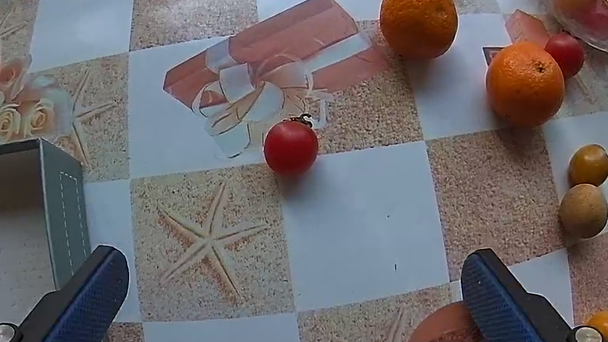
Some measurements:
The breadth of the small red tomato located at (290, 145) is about 2 cm.
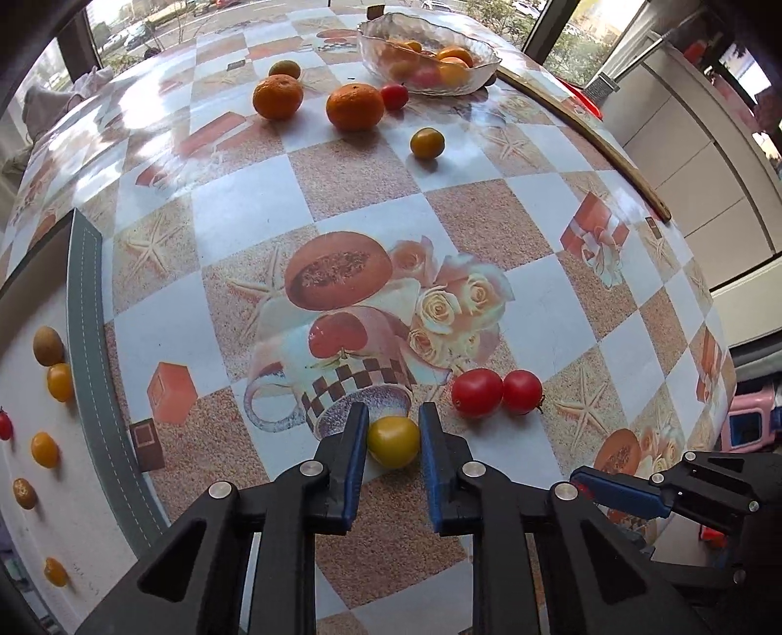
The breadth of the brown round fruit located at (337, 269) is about 5 cm.
